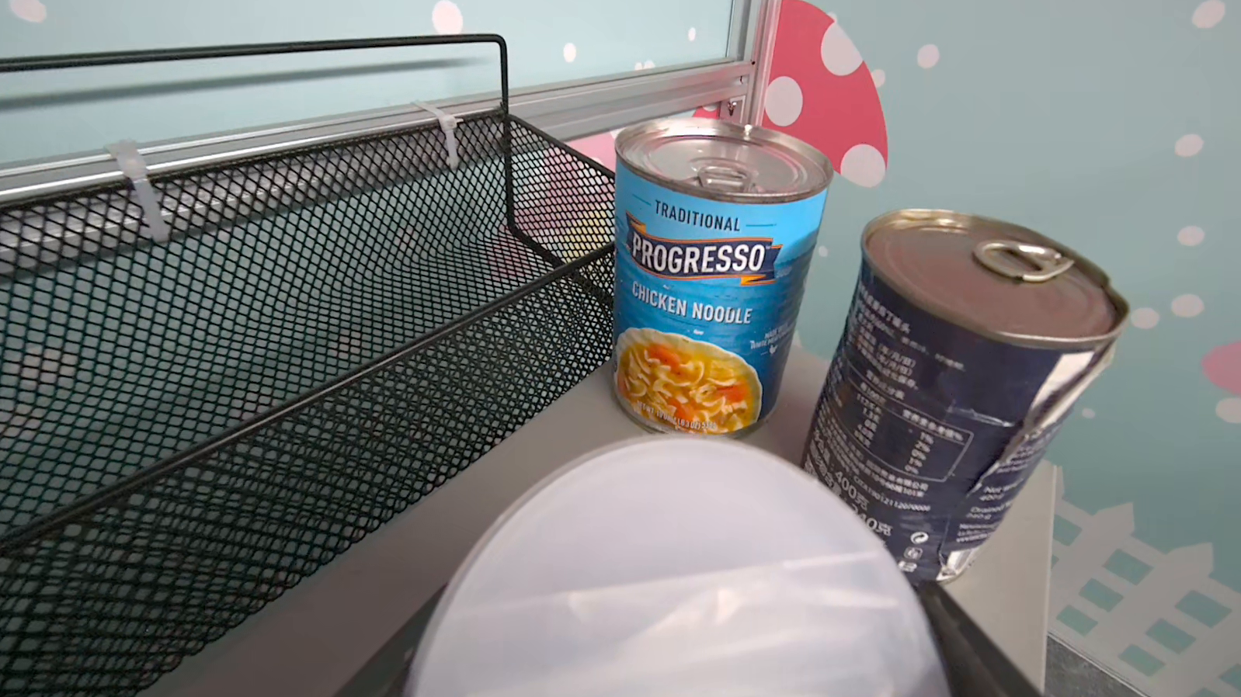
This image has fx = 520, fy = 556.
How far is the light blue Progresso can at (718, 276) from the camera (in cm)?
20.5
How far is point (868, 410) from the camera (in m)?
0.17
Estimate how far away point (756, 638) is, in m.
0.07
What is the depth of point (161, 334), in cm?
25.8
